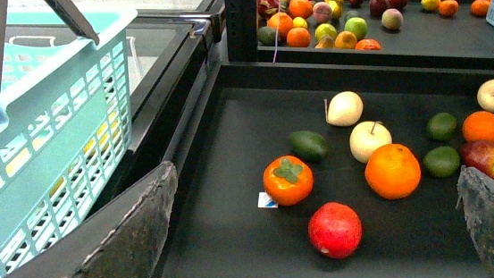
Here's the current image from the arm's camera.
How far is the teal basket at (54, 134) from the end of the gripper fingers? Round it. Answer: The gap is 30 centimeters.
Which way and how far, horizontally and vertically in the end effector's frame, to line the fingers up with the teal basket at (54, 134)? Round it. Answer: The gripper should go 21 centimeters left and 11 centimeters down.
